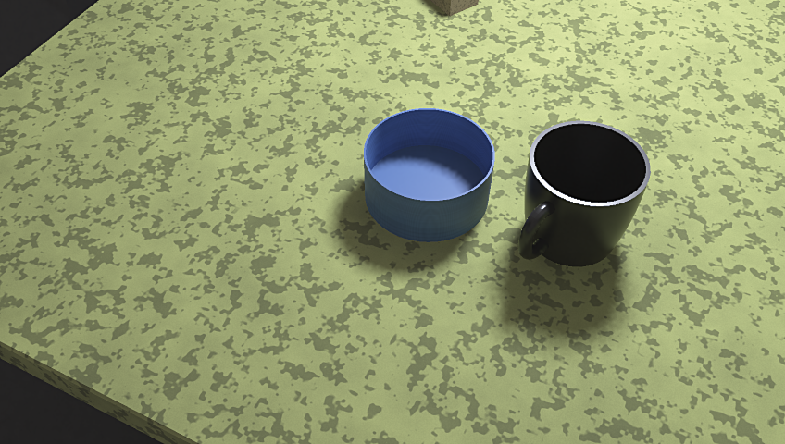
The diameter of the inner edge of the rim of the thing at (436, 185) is 9.8cm.
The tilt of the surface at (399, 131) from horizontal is 90°.
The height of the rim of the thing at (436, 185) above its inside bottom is 4.0cm.
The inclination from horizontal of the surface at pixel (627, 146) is 89°.
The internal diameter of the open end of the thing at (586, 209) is 7.9cm.
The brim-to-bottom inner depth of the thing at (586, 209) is 7.5cm.
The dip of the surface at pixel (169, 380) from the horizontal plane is 0°.
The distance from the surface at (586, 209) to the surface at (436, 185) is 14.3cm.
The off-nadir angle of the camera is 41°.
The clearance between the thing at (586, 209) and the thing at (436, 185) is 2.6cm.
